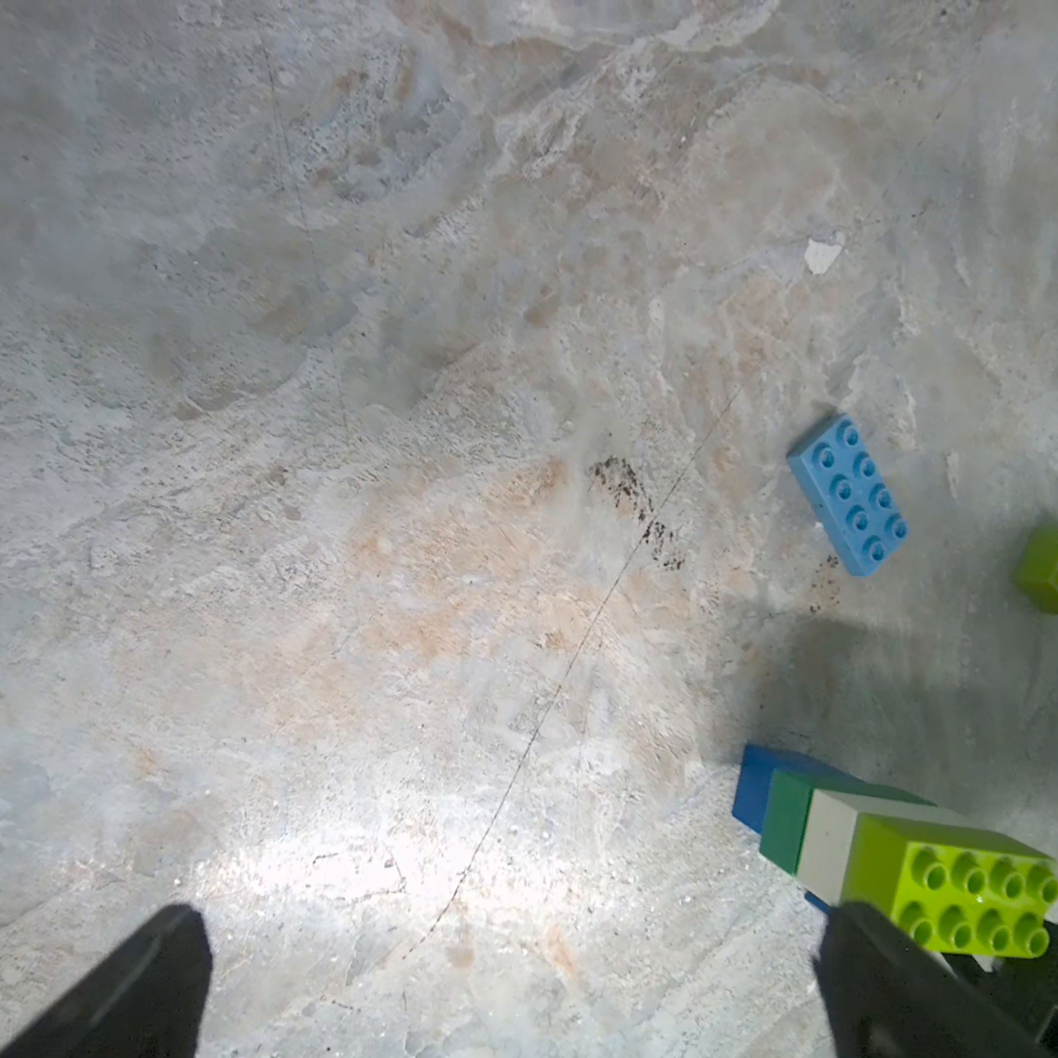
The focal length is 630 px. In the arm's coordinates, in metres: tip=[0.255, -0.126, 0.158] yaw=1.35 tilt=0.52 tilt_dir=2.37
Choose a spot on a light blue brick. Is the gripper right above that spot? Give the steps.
Light blue brick: at (832, 460)
Spot straight below the gripper: (399, 698)
Gap right in the picture ≈ 0.190 m
Gap up in the picture ≈ 0.091 m
Picture right, in the arm's axes = (cos(yaw), sin(yaw)) = (cos(1.35), sin(1.35)) = (0.219, 0.976)
Picture up, in the arm's axes = (-sin(yaw), cos(yaw)) = (-0.976, 0.219)
Move = gap right · picture right + gap up · picture up = 0.190 · (0.219, 0.976) + 0.091 · (-0.976, 0.219) = (-0.047, 0.205) m
Target = tip + move = (0.255, -0.126) + (-0.047, 0.205) = (0.208, 0.079) m
Distance to move = √((-0.047)² + 0.205²) = 0.210 m
Lined up (within 0.02 m)? 0.210 ≥ 0.02, so no
